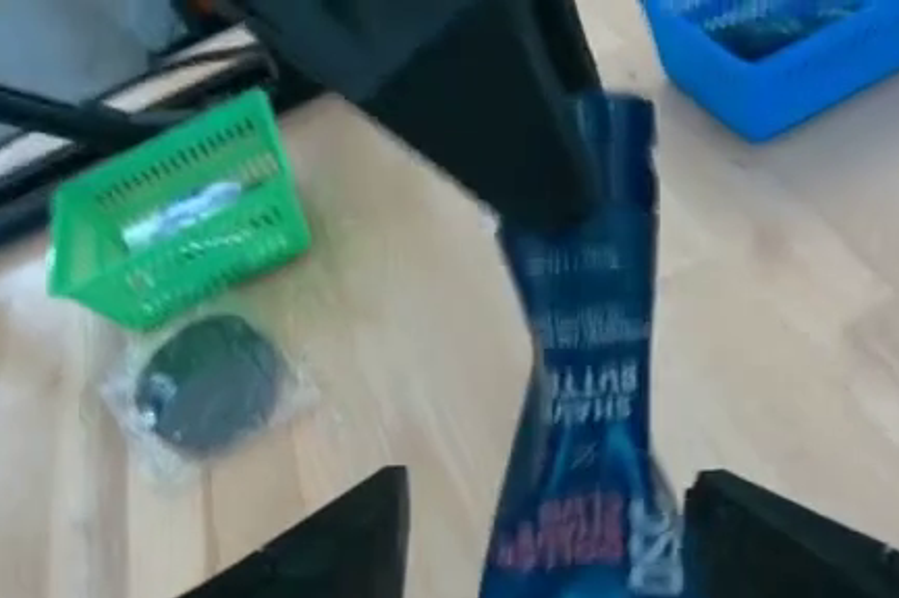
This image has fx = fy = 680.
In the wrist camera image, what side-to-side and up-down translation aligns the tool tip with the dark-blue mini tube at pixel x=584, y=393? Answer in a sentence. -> To face the dark-blue mini tube at pixel x=584, y=393 head-on, the hand should translate 0.7 cm right and 1.4 cm up.
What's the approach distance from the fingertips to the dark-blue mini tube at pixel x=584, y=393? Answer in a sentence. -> Depth-wise, along the approach, the dark-blue mini tube at pixel x=584, y=393 lies in front of the fingers by 1.0 cm.
